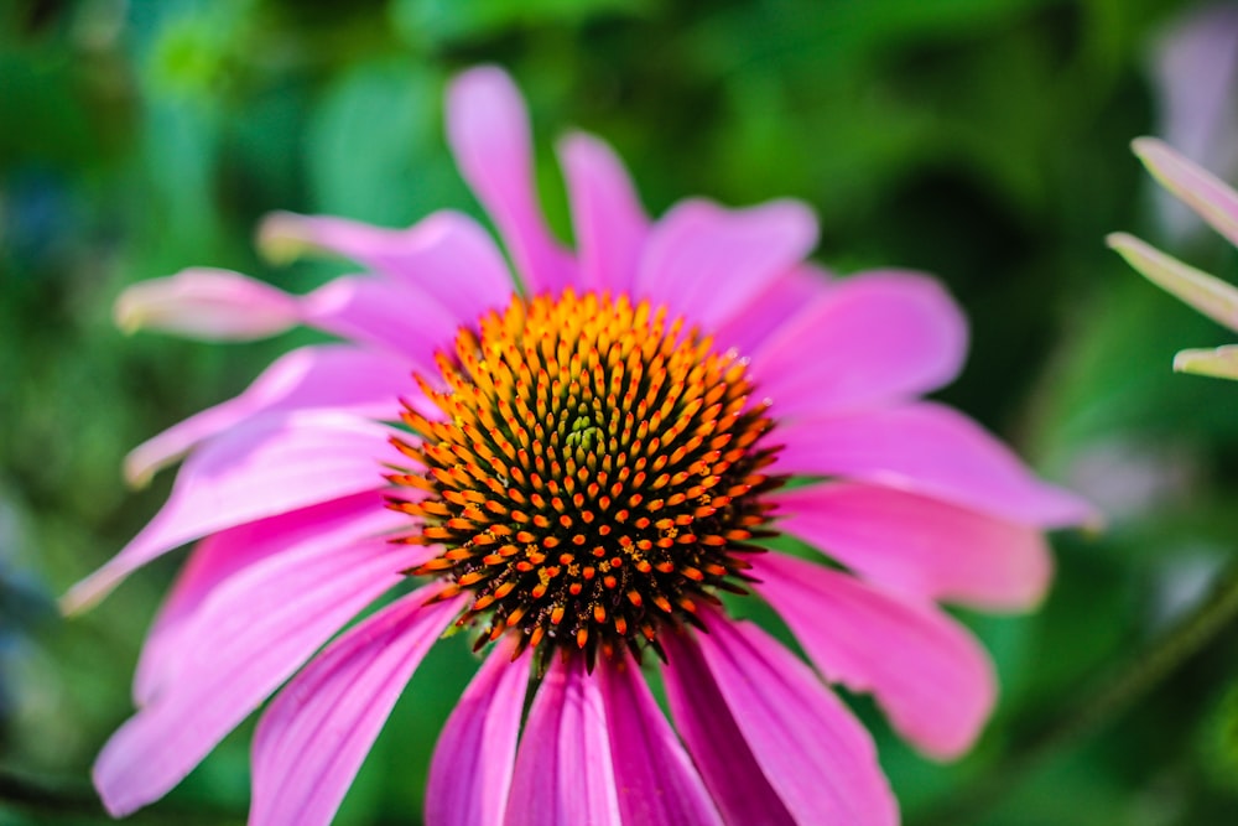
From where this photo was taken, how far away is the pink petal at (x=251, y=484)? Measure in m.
0.140

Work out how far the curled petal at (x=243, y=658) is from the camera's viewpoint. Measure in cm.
13.1

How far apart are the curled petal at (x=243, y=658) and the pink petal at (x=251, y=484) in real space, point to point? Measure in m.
0.015

